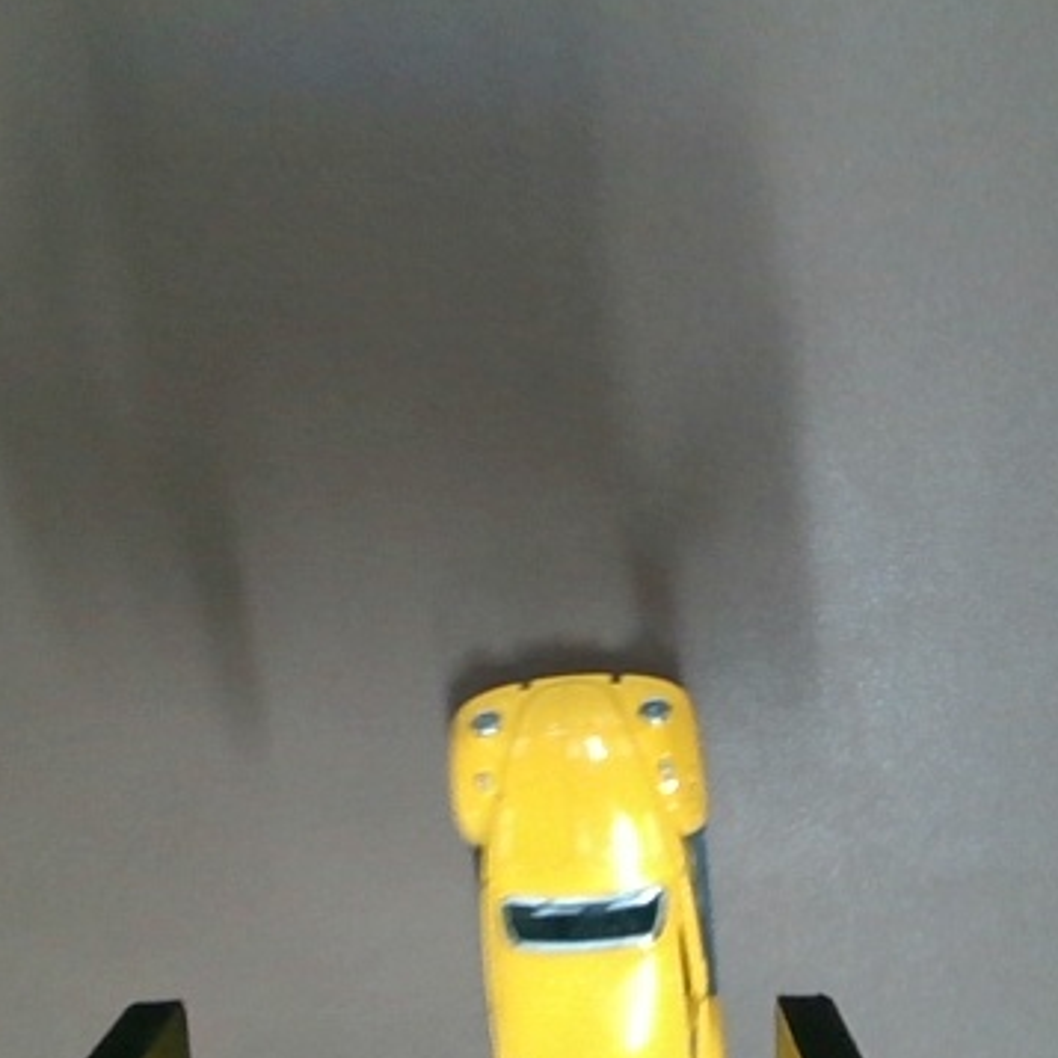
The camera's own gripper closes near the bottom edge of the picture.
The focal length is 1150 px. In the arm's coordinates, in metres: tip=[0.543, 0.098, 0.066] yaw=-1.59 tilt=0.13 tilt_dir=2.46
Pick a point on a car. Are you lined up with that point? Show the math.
Car: at (594, 917)
Spot straight below the gripper: (506, 942)
Offset right in the image ≈ 0.014 m
Offset up in the image ≈ 0.005 m
Image right, in the arm's axes = (cos(yaw), sin(yaw)) = (cos(-1.59), sin(-1.59)) = (-0.019, -1.000)
Image up, in the arm's axes = (-sin(yaw), cos(yaw)) = (1.000, -0.019)
Move = offset right × image right + offset up × image up = 0.014 × (-0.019, -1.000) + 0.005 × (1.000, -0.019) = (0.005, -0.014) m
Target = tip + move = (0.543, 0.098) + (0.005, -0.014) = (0.548, 0.084) m
Distance to move = √(0.005² + (-0.014)²) = 0.015 m
Lined up (within 0.02 m)? 0.015 < 0.02, so yes
